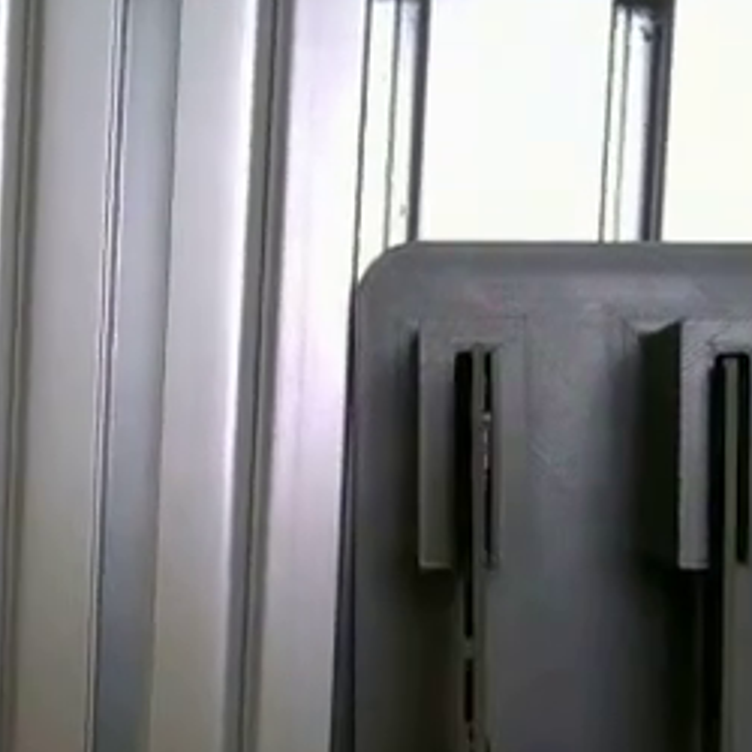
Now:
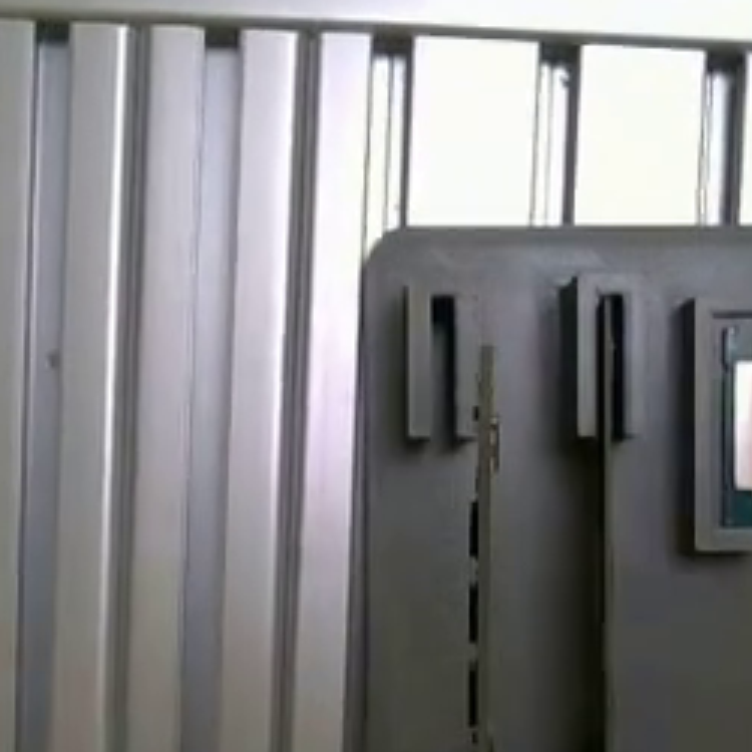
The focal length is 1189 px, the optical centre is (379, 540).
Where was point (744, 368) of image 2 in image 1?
out of view
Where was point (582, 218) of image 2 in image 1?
[673, 222]
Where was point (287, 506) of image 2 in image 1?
[239, 643]
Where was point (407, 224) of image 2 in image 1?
[420, 232]
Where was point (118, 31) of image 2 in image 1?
out of view
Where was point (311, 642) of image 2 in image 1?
out of view
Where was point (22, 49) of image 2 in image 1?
out of view
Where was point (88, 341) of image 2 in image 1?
out of view
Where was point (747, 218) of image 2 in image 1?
out of view
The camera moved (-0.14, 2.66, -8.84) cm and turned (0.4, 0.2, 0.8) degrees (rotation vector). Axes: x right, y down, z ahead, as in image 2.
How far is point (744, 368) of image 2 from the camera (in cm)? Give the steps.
Match in image 1: out of view, so can't triangulate
Estimated depth ≈ 26.4 cm
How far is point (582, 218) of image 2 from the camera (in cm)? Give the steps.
Match in image 1: (673, 222)
Lens distortion: small
Without the rotation = (673, 222) rotated by (-0.4, -0.2, -0.8) degrees = (664, 227)
Parallax in x = 664 − 582 = 82 px
Pixels from centre = 664 − 379 = 285 px
Depth = (focal length × move right − pixels from centre × move ahead) / parallax = (1189 × (-0.14) − 285 × (-8.84)) / 82 = (-166.46 − (-2519.4)) / 82 = 2352.94 / 82 = 28.7 cm
